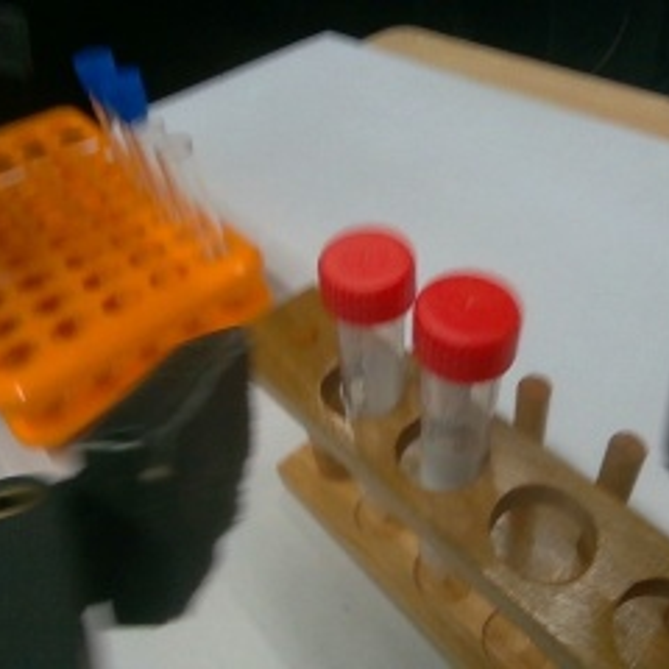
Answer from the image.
Could you tell me how far apart the orange rack located at 71,285 and the red cap located at 464,310 really are in inches? A rough figure will do. Leave out the unit.
Answer: 9
camera to the orange rack distance pls
I need it in inches. A rough figure will do. Leave out the unit.
Answer: 11
Which is the more distant of the red cap located at 464,310 and the blue cap located at 129,96?
Answer: blue cap
